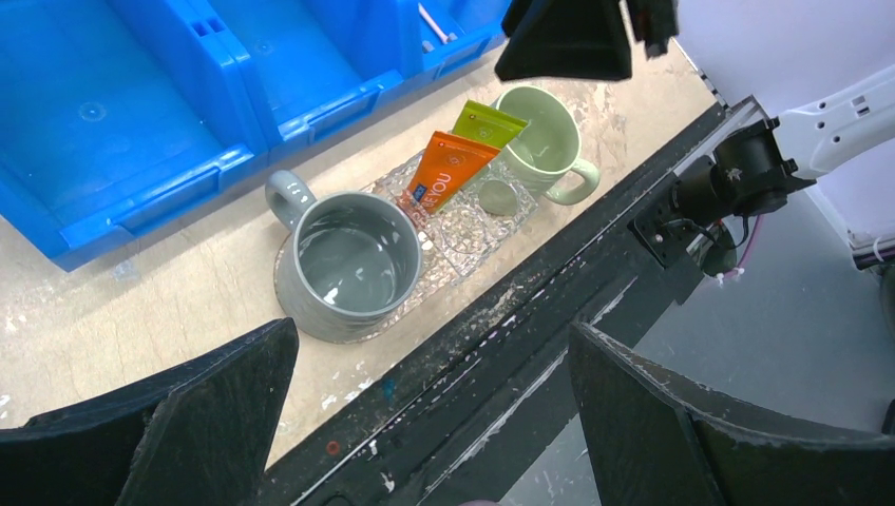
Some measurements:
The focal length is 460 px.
<question>How far to the side of the end effector does the orange tube seen at x=455, y=155 lie? Use cm.</question>
<answer>right 0.8 cm</answer>
<question>What distance along the pointing axis separates the jaws from the orange tube seen at x=455, y=155?
1: 6.0 cm
2: 12.0 cm
3: 16.9 cm
4: 8.5 cm</question>
<answer>3</answer>
